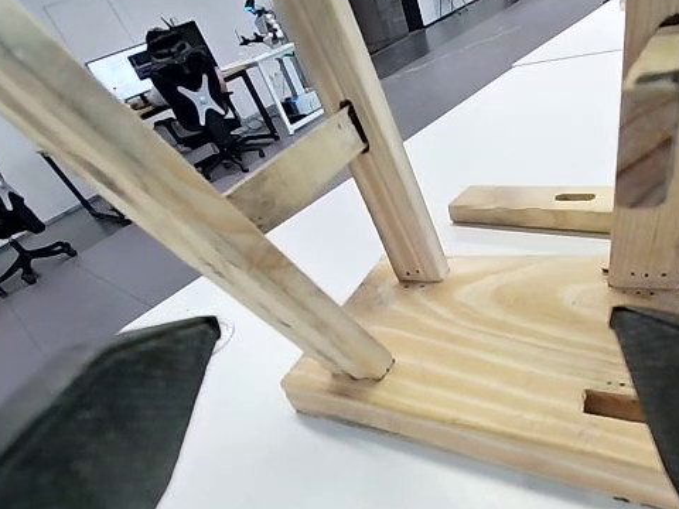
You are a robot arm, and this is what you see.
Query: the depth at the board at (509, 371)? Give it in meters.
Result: 0.195 meters.
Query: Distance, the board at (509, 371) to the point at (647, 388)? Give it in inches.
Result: 4.9 inches.
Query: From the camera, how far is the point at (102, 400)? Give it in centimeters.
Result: 6.3 centimeters.
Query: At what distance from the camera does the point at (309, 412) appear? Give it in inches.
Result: 9.9 inches.
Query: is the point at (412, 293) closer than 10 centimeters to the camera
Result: No.
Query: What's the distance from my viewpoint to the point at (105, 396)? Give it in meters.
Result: 0.064 meters.
